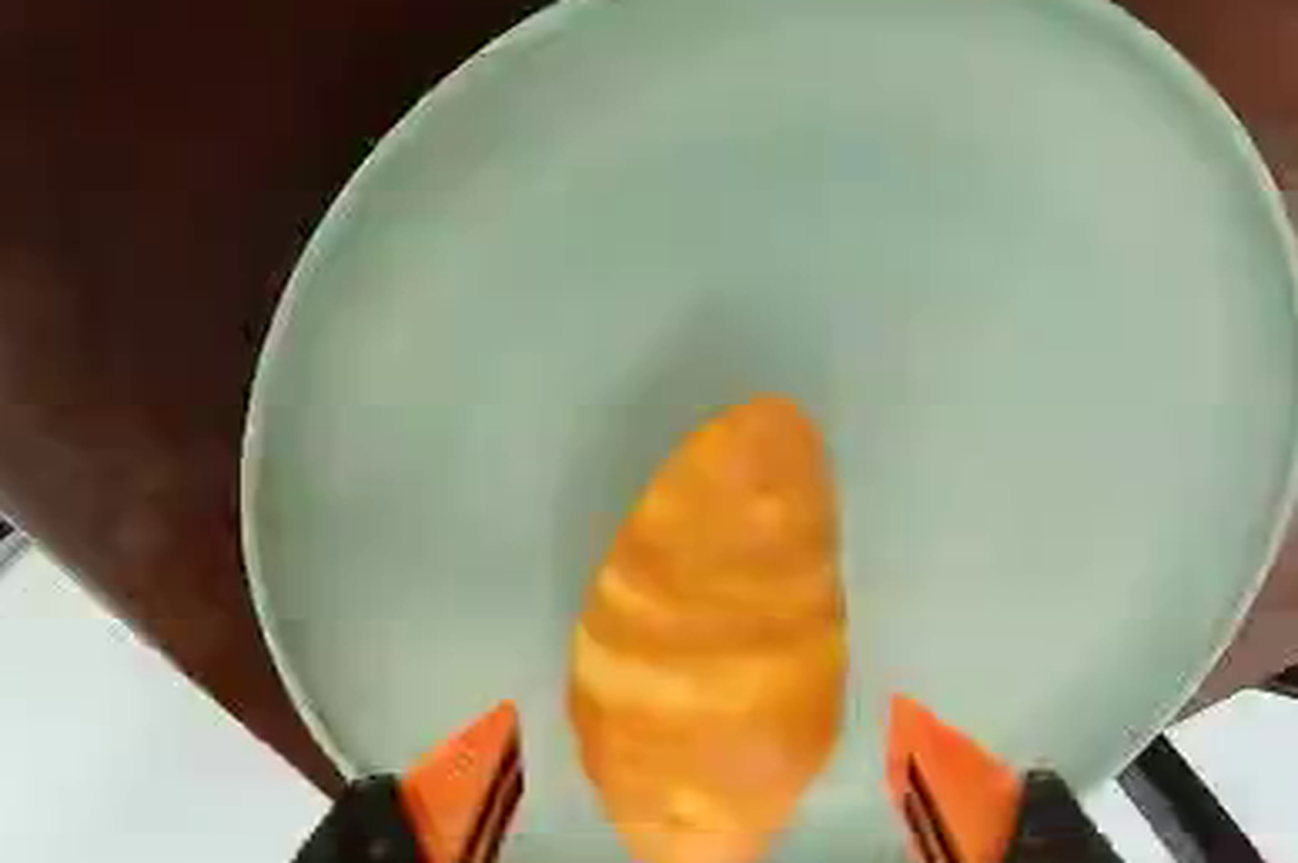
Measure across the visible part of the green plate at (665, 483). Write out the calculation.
Physical size ≈ 24.5 cm
Opposite edges: (293, 692), (1256, 153)
Size in pixels = √((1256 − 293)² + (692 − 153)²) = 1104 px
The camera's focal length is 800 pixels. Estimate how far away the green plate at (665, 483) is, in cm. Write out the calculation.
Distance = focal length × physical size ÷ size in pixels = 800 × 24.5 ÷ 1104 = 17.8 cm
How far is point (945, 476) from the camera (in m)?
0.20
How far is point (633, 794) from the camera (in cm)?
19.5
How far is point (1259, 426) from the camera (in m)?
0.20
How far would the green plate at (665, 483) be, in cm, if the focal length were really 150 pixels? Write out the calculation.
Distance = focal length × physical size ÷ size in pixels = 150 × 24.5 ÷ 1104 = 3.3 cm
